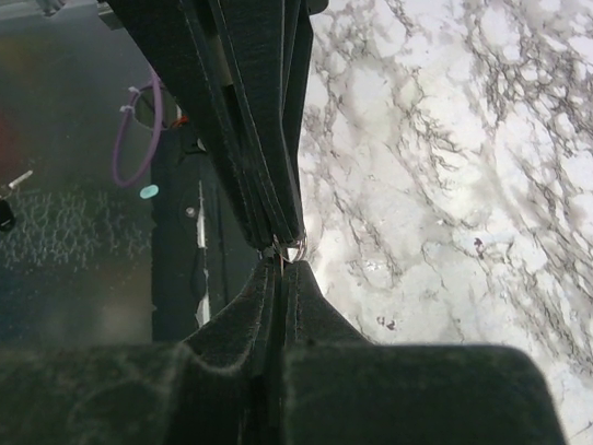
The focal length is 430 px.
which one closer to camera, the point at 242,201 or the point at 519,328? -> the point at 242,201
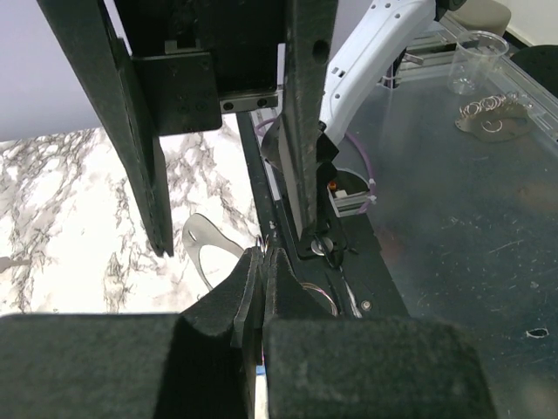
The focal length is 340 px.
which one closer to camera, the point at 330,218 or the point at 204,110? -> the point at 204,110
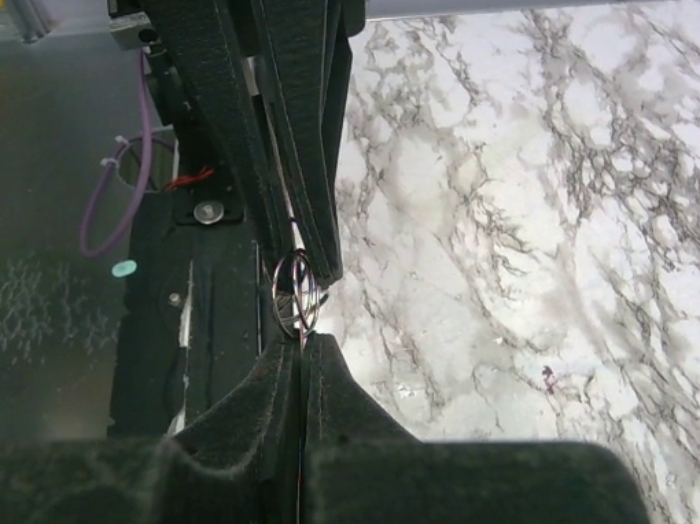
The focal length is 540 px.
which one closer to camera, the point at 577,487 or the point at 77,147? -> the point at 577,487
